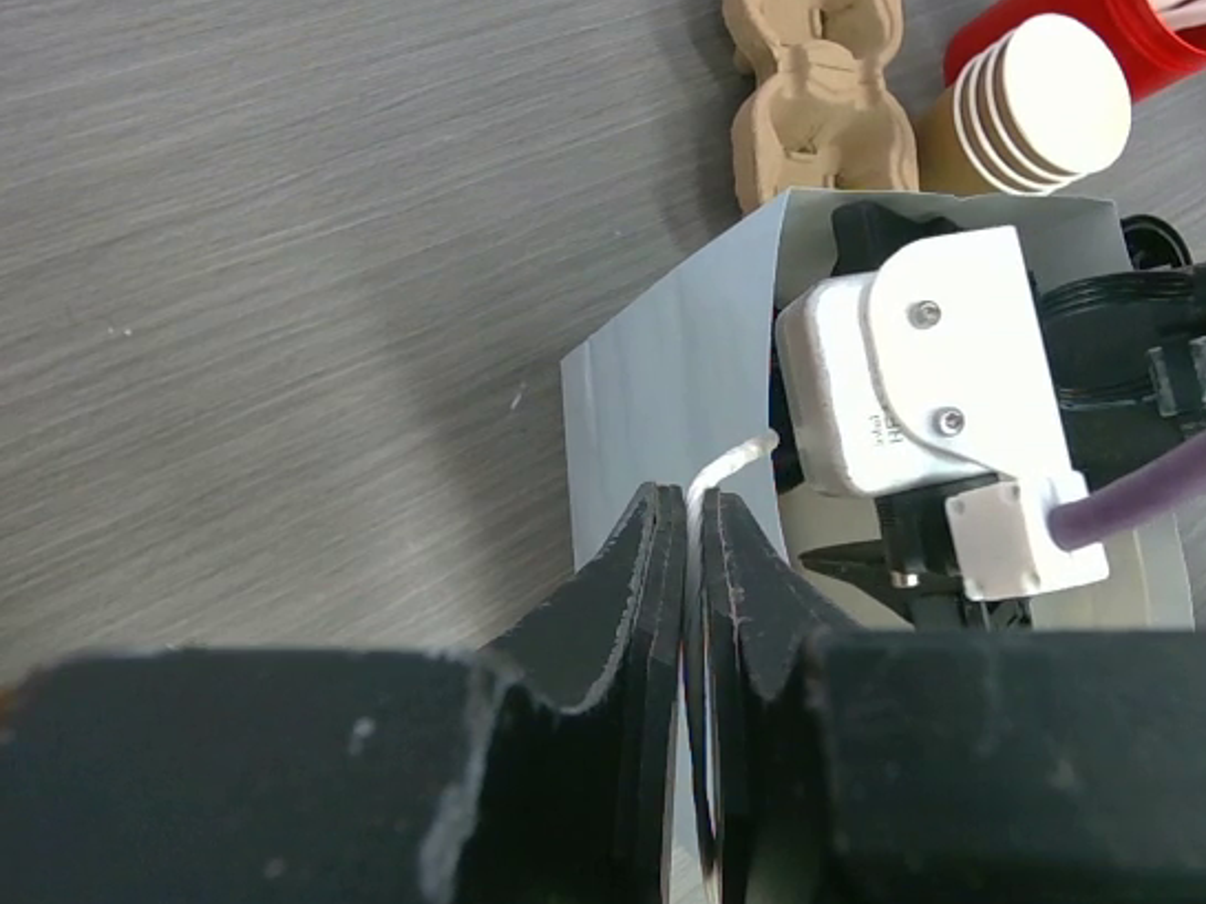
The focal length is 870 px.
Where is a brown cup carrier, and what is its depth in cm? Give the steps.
Position in the image: (811, 1)
Edge pixels: (738, 53), (899, 37)
Span in the image = √((899 − 738)² + (53 − 37)²) = 162 px
Actual span ≈ 9.7 cm
Distance = focal length × actual span ÷ span in the image = 870 × 9.7 ÷ 162 = 52.1 cm
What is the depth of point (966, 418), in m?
0.157
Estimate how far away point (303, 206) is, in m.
0.424
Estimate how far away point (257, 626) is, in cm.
39.1
